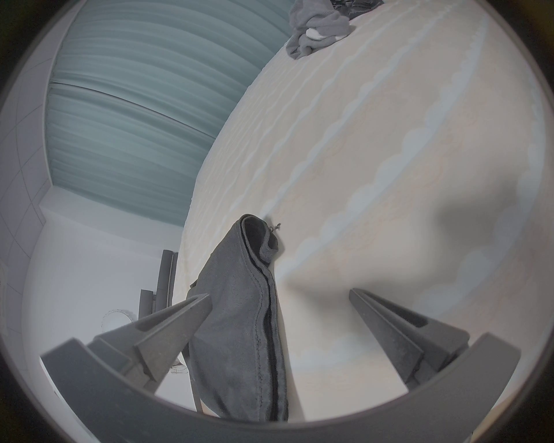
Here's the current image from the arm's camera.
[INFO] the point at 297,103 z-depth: 7.6 in
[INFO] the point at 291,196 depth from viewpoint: 5.9 in
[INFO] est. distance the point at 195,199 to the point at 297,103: 30.5 in
